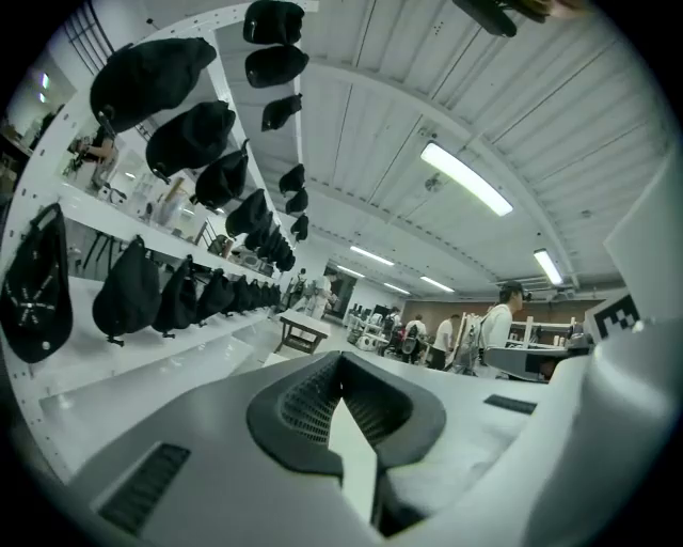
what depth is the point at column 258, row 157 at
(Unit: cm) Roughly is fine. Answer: 102 cm.
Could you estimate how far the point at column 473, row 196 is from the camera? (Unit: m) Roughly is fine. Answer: 1.63 m.
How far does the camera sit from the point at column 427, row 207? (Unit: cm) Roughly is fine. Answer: 227 cm.
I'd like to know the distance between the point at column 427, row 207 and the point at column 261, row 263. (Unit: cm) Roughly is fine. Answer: 250 cm.
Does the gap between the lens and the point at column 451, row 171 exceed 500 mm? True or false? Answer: True.
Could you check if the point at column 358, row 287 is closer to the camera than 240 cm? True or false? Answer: False.
